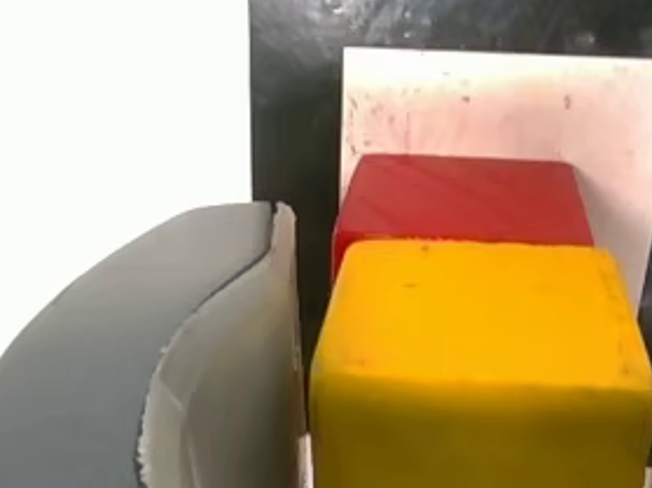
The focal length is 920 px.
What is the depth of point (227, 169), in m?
0.187
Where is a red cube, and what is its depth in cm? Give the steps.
Location: (461, 199)
Edges: (341, 209), (584, 193)
Apparent size = √((584 - 341)² + (209 - 193)²) = 244 px
True size ≈ 4.3 cm
Depth = focal length × true size / apparent size = 920 × 4.3 / 244 = 16.2 cm
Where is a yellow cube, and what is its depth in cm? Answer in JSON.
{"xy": [475, 402], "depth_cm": 10.6}
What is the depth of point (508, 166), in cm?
17.1
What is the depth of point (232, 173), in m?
0.187
